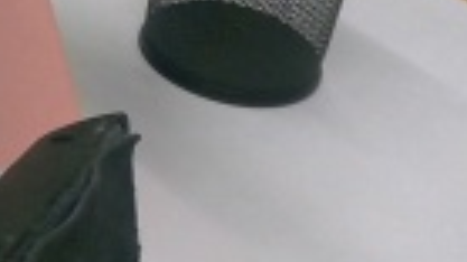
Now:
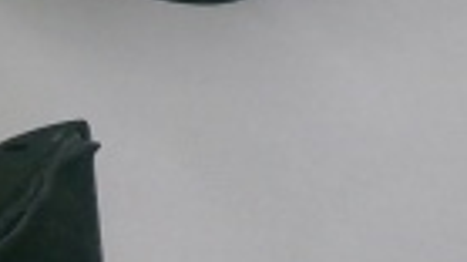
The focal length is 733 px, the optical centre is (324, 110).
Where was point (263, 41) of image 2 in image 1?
[321, 142]
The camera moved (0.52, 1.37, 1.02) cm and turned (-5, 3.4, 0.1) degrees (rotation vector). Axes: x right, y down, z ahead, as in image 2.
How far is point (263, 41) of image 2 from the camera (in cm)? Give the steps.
Match in image 1: (321, 142)
Lens distortion: small
With the camera's turn undone = (321, 142) rotated by (5, -3.4, -0.1) degrees = (277, 78)
Disparity in y = 78 - 41 = 37 px
Pixels from centre = 78 - 110 = -32 px
Depth = (focal length * move down - pixels from centre * move ahead) / disparity = (733 * 1.37 - (-32) * 1.02) / 37 = (1004.21 - (-32.64)) / 37 = 1036.85 / 37 = 28.0 cm
